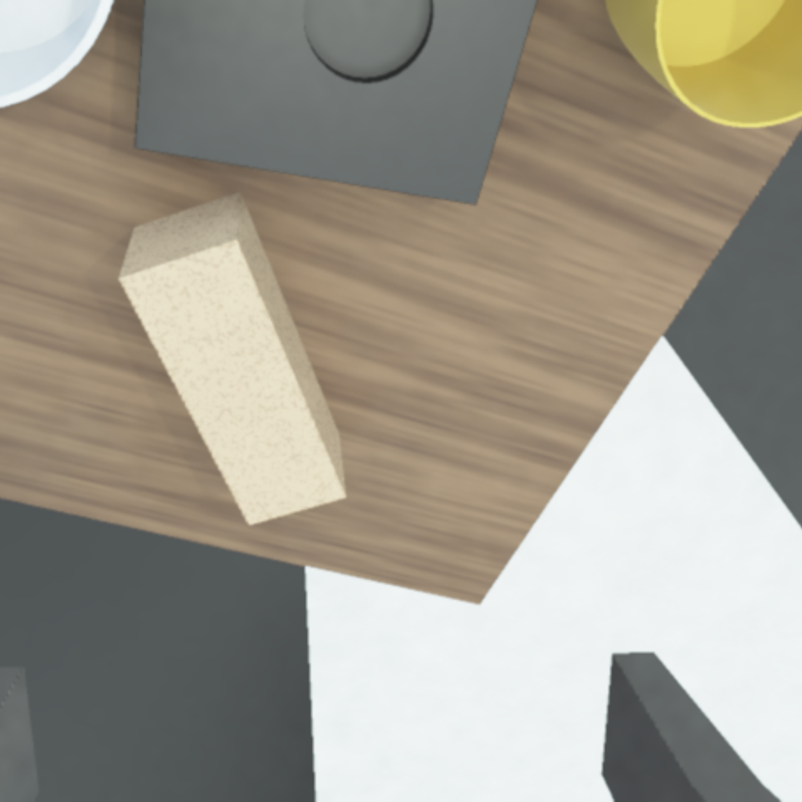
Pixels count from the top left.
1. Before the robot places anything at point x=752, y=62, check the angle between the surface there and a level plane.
roughly 84 degrees
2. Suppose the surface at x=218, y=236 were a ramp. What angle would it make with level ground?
roughly 90 degrees
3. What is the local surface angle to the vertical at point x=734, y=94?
roughly 2 degrees
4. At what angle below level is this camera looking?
roughly 54 degrees
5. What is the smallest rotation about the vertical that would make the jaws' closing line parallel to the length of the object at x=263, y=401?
roughly 72 degrees
